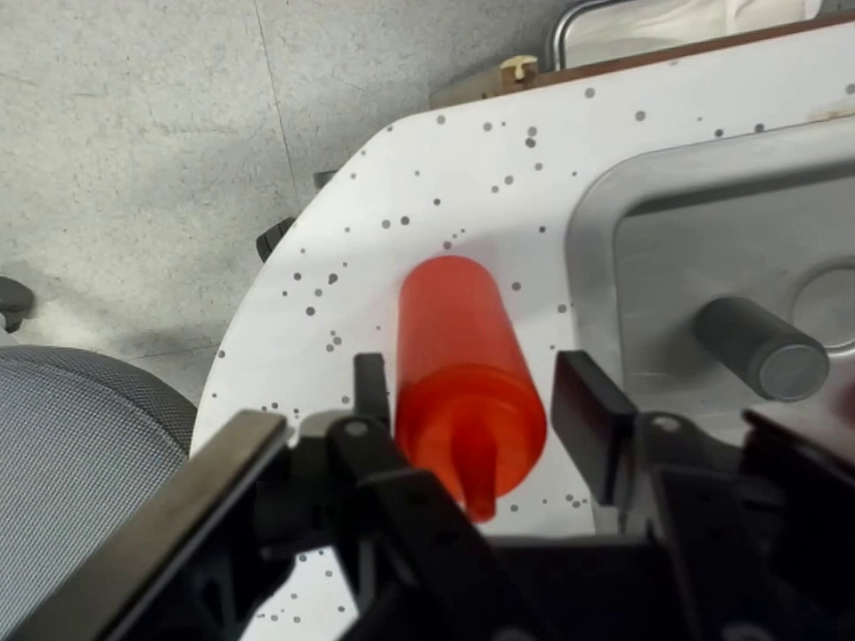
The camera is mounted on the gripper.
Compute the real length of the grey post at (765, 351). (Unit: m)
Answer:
Roughly 0.059 meters
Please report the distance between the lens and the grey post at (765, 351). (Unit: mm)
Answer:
Roughly 238 millimeters
